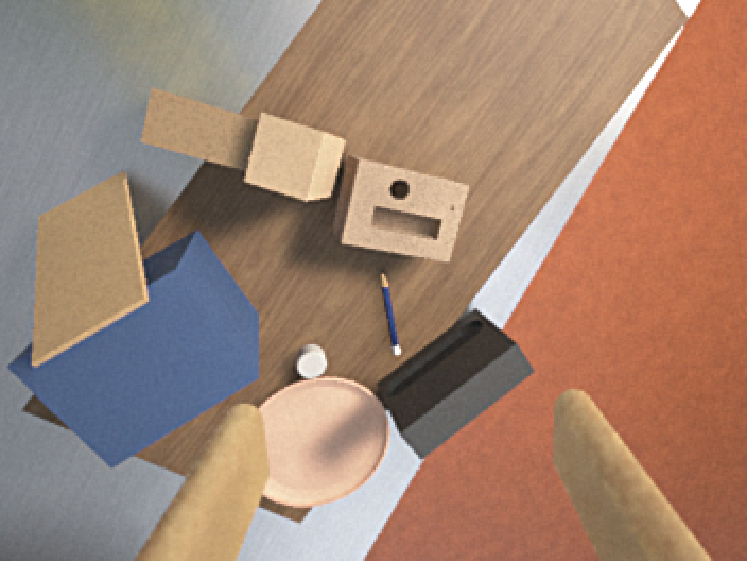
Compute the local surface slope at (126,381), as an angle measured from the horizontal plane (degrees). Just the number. 0
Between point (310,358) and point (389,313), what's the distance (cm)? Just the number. 9.0
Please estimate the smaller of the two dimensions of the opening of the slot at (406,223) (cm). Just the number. 2.0
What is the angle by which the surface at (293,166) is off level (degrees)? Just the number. 21
